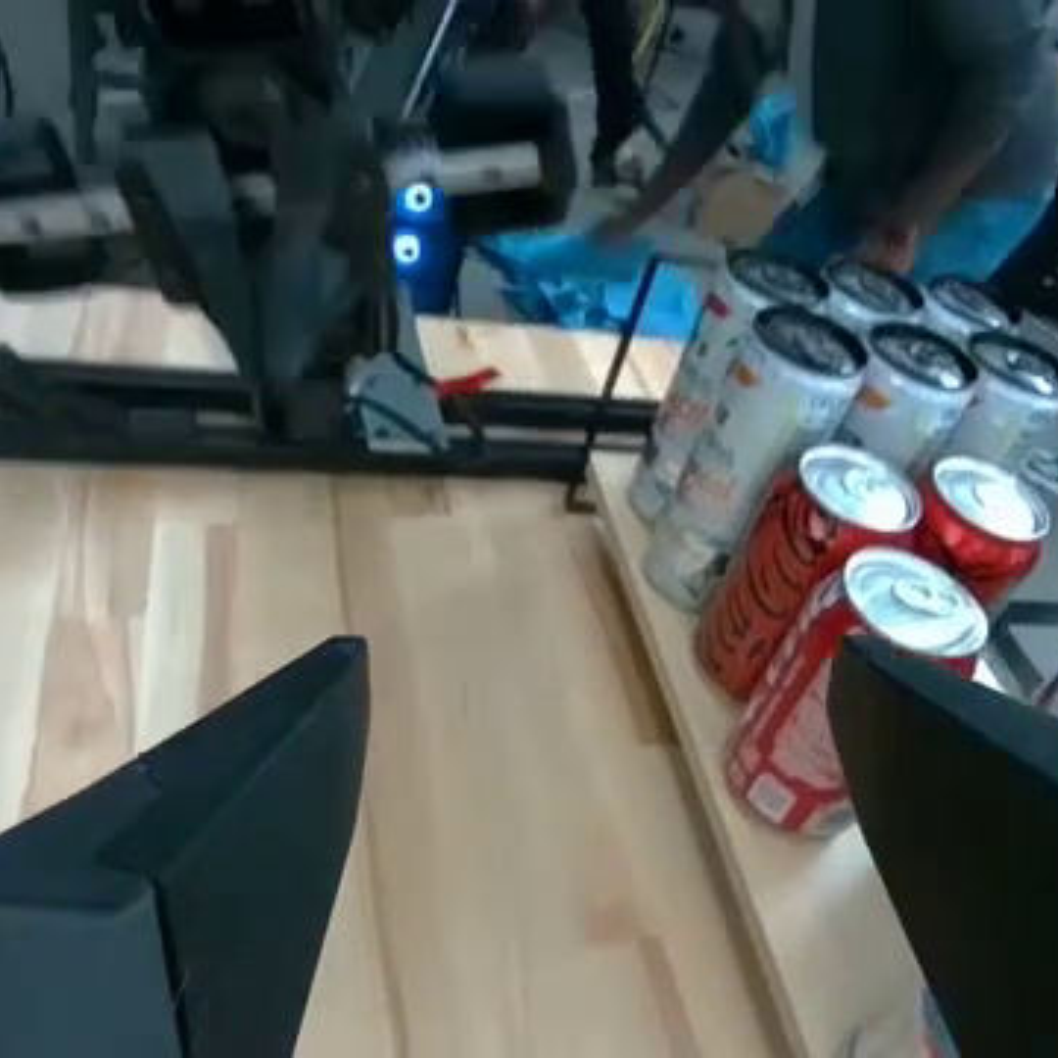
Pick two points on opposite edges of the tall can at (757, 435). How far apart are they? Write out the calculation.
Actual size ≈ 16.1 cm
Opposite edges: (667, 598), (823, 318)
Apparent size = √((823 − 667)² + (598 − 318)²) = 321 px
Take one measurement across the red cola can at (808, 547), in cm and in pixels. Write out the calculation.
Actual size ≈ 12.7 cm
Opposite edges: (697, 658), (889, 467)
Apparent size = √((889 − 697)² + (658 − 467)²) = 271 px
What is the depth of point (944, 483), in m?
0.425
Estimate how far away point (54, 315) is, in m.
0.633
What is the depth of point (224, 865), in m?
0.067
